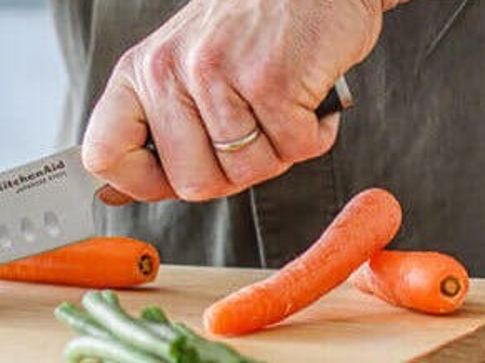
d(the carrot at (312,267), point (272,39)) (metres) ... 0.1
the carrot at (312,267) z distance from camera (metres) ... 1.3
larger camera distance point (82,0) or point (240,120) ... point (82,0)
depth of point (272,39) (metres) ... 1.2
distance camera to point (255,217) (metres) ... 1.4
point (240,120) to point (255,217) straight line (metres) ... 0.2
